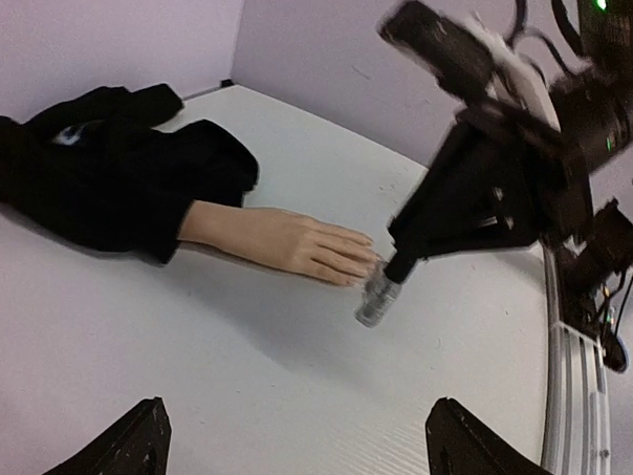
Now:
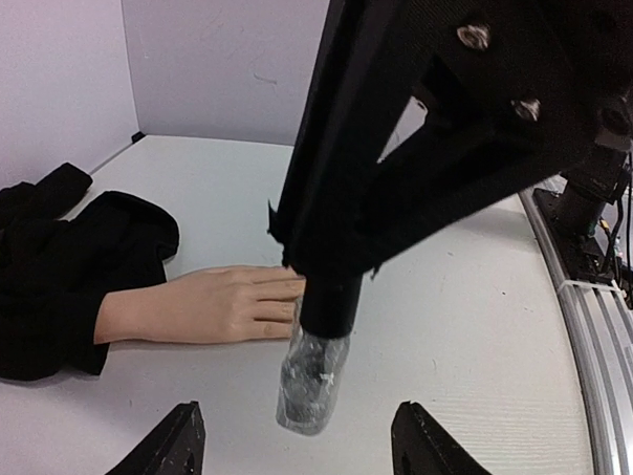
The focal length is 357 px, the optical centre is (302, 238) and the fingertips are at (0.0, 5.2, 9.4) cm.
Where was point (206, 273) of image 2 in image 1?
[282, 211]
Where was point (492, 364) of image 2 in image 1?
[482, 360]
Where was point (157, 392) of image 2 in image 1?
[216, 292]
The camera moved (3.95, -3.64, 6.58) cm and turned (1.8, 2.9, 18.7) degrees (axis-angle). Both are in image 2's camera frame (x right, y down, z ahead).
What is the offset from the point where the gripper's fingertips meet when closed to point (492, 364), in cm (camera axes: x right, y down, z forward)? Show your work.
Same point in image 1: (482, 360)
Lens distortion: too large to triangulate
Depth by eye ≈ 26.4 cm
Right of the camera ≈ 16.3 cm
Down from the camera ≈ 10.7 cm
Offset = (right, down, depth) − fingertips = (16.3, 10.7, 26.4) − (0.0, 5.2, 9.4) = (16.3, 5.5, 17.0) cm
Between the fingers? no
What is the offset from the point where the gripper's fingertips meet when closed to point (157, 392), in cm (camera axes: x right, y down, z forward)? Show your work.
Same point in image 1: (216, 292)
Lens distortion: too large to triangulate
Depth by eye ≈ 24.7 cm
Right of the camera ≈ -11.3 cm
Down from the camera ≈ 12.0 cm
Offset = (right, down, depth) − fingertips = (-11.3, 12.0, 24.7) − (0.0, 5.2, 9.4) = (-11.3, 6.8, 15.3) cm
Between the fingers? no
